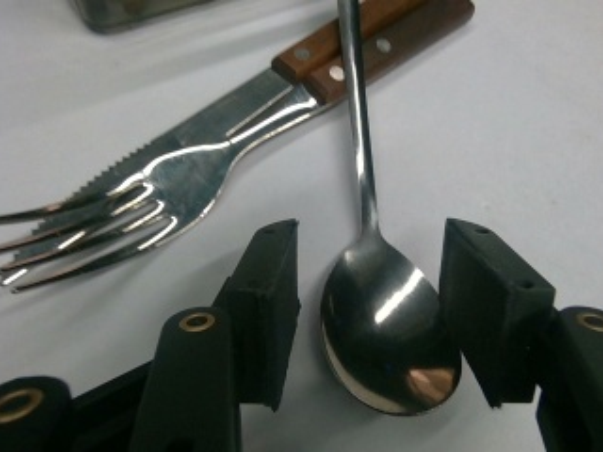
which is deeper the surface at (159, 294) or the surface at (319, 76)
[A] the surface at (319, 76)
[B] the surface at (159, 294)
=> [A] the surface at (319, 76)
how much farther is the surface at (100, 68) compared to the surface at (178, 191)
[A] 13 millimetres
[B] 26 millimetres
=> [B] 26 millimetres
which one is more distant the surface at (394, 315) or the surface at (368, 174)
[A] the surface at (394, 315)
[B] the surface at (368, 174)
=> [B] the surface at (368, 174)
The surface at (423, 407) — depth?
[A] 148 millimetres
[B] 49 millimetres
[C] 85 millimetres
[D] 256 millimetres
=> [C] 85 millimetres
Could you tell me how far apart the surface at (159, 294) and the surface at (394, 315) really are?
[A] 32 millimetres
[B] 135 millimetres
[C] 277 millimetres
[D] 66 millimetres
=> [D] 66 millimetres
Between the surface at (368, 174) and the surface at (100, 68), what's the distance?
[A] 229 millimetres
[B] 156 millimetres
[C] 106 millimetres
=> [C] 106 millimetres
